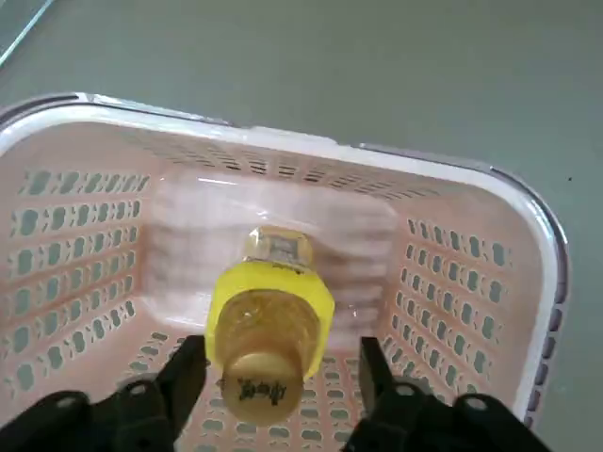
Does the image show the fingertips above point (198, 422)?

yes

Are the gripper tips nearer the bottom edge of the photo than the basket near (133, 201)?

yes

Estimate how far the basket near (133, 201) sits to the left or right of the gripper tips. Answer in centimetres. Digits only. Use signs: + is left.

13.4

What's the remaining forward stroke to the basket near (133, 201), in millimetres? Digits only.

149

